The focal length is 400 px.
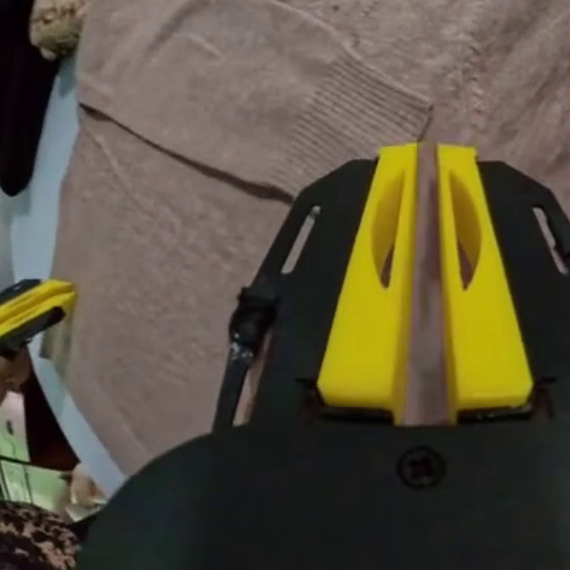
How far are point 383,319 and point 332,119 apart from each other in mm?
150

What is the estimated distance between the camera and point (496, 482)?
1.86 inches

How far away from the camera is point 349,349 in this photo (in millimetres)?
72

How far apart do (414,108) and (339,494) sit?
0.166m

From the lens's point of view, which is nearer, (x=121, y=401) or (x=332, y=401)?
(x=332, y=401)

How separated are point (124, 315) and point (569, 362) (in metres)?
0.362

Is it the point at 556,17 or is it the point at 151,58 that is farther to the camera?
the point at 151,58

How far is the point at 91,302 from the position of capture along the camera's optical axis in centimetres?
41.4

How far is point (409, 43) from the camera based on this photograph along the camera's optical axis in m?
0.166

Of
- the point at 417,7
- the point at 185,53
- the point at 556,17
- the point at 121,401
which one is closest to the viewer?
the point at 556,17

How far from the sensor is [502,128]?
0.459ft

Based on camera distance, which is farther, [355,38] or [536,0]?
[355,38]

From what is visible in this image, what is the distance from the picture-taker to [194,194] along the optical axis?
28.1cm

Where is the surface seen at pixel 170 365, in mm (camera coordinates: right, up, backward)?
(-90, -64, -317)

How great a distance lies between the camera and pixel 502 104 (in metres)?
0.138

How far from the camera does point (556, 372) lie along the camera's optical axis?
0.187ft

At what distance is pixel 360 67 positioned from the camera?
18.0cm

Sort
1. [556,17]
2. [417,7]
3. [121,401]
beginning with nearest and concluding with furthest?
[556,17] < [417,7] < [121,401]

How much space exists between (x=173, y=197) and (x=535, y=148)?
0.826 ft

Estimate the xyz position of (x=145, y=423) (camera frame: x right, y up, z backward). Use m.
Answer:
(-0.131, -0.128, -0.361)

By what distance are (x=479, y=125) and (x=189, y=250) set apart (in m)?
0.213

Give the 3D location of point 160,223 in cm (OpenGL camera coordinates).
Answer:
(-9.8, 4.3, -31.2)

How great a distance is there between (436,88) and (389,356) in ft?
0.480
